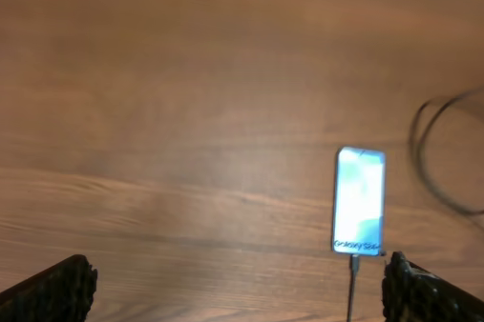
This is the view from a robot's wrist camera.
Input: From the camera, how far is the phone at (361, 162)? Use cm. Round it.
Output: 49
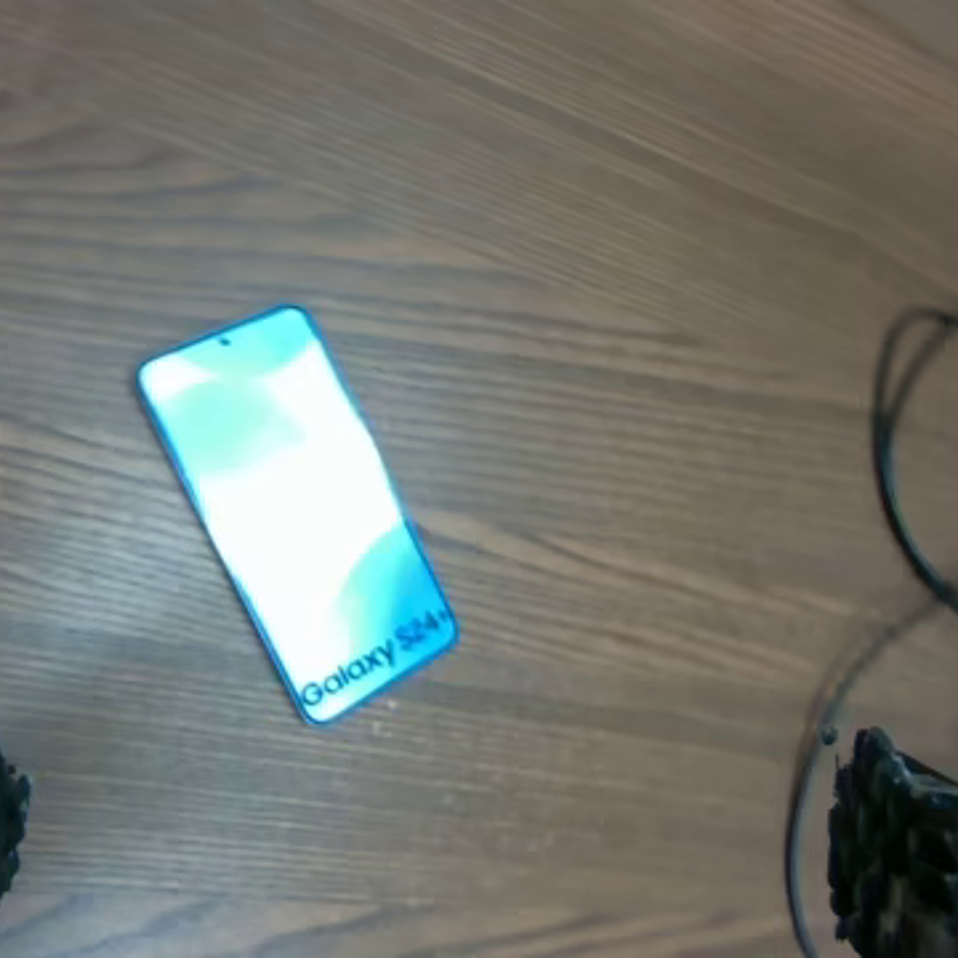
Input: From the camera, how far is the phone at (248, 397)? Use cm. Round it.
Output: 34
